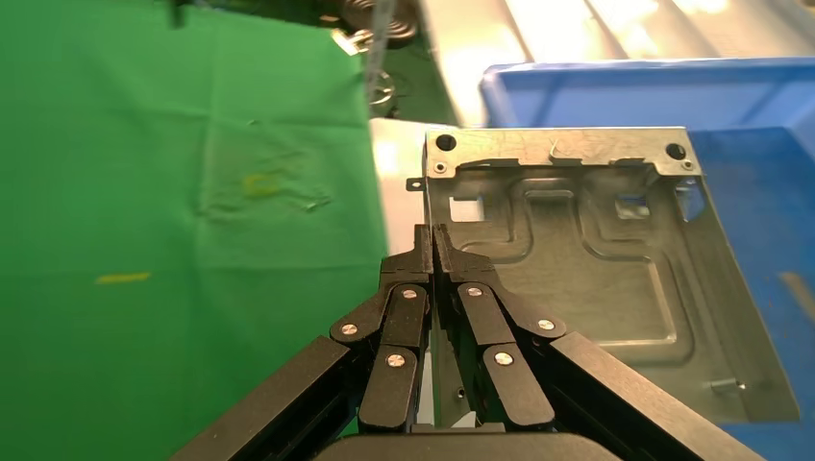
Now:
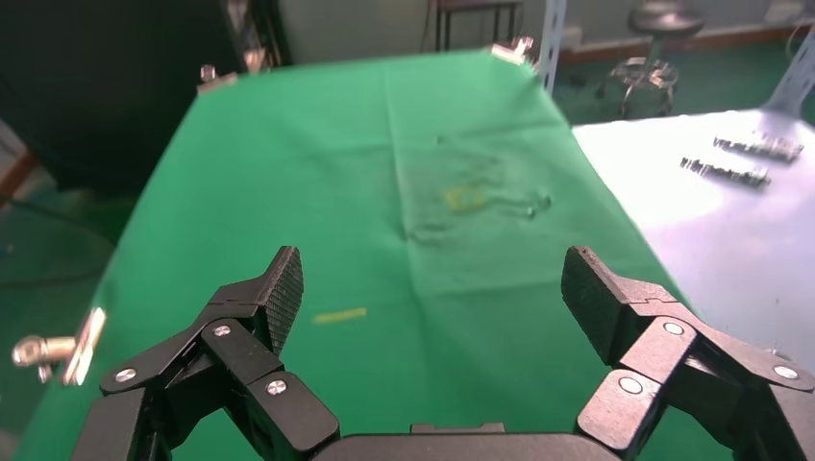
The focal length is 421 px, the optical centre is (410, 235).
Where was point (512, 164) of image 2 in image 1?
[311, 159]
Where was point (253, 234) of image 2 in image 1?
[43, 187]
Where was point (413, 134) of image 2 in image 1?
[231, 110]
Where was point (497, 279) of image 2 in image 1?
[267, 261]
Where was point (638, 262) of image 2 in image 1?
[374, 260]
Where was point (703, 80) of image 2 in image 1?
hidden
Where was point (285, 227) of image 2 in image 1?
[81, 185]
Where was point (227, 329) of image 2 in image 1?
on the gripper
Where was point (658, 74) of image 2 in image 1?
hidden
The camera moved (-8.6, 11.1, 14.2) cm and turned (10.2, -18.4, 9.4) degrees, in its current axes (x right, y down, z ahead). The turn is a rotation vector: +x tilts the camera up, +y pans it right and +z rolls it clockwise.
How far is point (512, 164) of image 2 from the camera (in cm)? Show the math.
In image 1: (311, 159)
Lens distortion: small
Corrected for the turn = (311, 159) rotated by (-10.2, 18.4, -9.4) degrees = (444, 242)
Parallax in y = 242 - 164 = 78 px
Pixels from centre = 242 - 235 = 7 px
Depth = (focal length × move down - pixels from centre × move ahead) / parallax = (421 × 11.1 - 7 × 14.2) / 78 = (4673.1 - 99.4) / 78 = 4573.7 / 78 = 58.6 cm
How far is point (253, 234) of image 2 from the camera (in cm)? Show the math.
In image 1: (43, 187)
Lens distortion: small
Corrected for the turn = (43, 187) rotated by (-10.2, 18.4, -9.4) degrees = (236, 304)
Parallax in y = 304 - 234 = 70 px
Pixels from centre = 304 - 235 = 69 px
Depth = (focal length × move down - pixels from centre × move ahead) / parallax = (421 × 11.1 - 69 × 14.2) / 70 = (4673.1 - 979.8) / 70 = 3693.3 / 70 = 52.8 cm
